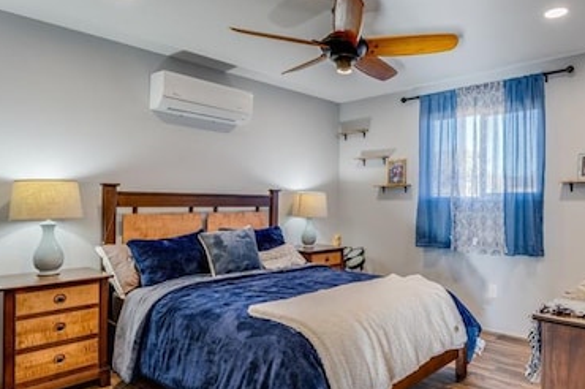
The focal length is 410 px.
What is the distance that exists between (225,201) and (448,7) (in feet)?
8.85

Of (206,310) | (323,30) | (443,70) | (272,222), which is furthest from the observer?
(272,222)

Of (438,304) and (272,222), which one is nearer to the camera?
(438,304)

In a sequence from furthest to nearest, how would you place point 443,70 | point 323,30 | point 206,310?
point 443,70 → point 323,30 → point 206,310

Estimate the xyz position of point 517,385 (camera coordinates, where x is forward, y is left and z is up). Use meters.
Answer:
(2.55, -1.57, -1.32)

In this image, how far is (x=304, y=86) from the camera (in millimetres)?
4612

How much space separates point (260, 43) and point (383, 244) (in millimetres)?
2573

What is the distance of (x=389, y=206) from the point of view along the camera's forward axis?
4652mm

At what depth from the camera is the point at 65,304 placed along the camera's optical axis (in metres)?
2.91

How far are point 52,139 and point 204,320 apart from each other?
1941mm

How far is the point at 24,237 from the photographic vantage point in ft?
10.7

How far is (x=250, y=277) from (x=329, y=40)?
186 cm

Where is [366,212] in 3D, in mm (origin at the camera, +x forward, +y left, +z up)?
(4922, -943, -223)

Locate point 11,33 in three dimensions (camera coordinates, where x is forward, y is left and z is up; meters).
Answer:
(3.27, 1.87, 1.10)

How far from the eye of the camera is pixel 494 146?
3.65 metres

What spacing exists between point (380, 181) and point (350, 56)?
2515mm

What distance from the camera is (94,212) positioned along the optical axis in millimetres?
3570

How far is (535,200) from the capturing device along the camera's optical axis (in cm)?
331

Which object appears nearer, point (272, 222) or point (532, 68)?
point (532, 68)

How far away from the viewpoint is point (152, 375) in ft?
8.93

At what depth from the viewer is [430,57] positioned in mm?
3452

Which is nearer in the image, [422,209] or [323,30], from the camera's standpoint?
[323,30]

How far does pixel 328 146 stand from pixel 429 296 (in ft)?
9.75
